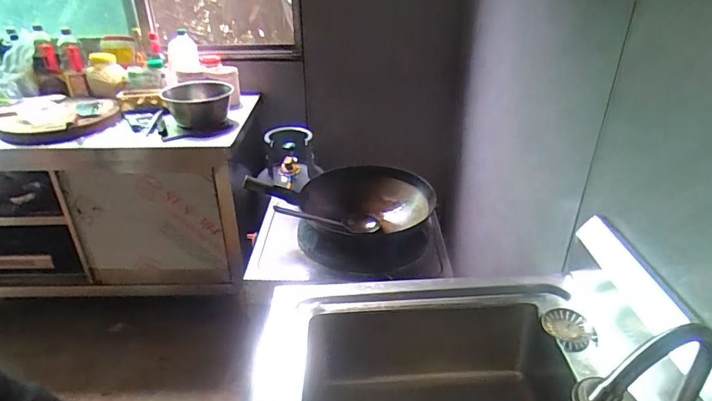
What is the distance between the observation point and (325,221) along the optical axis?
117.3 centimetres

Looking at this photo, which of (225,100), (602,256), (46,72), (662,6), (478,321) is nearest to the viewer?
(662,6)

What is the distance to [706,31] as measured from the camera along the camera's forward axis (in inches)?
25.13

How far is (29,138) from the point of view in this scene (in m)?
1.414

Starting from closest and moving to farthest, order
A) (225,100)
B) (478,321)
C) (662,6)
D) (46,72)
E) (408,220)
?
(662,6)
(478,321)
(408,220)
(225,100)
(46,72)

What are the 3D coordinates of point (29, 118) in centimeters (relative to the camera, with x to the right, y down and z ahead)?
(-100.5, -25.1, 140.9)

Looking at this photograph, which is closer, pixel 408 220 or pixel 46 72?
pixel 408 220

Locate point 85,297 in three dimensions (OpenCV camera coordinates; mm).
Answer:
(-997, 357, 1688)

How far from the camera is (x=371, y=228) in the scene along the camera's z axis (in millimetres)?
1243

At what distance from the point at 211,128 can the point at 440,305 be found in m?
0.951

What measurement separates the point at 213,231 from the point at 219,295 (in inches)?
11.42

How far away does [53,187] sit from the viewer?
1491 millimetres

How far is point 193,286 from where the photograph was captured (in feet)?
5.465

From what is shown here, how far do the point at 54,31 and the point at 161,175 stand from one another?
2.169ft

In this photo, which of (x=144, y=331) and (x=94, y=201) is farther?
(x=144, y=331)

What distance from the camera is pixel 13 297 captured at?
166.6cm

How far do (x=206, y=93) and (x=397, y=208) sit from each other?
0.715m

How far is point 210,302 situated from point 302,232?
714 millimetres

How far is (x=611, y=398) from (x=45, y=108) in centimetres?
161.8

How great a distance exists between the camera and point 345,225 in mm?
1232

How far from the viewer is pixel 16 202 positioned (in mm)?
1543

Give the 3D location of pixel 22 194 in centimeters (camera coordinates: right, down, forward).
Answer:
(-111.5, -2.0, 153.2)
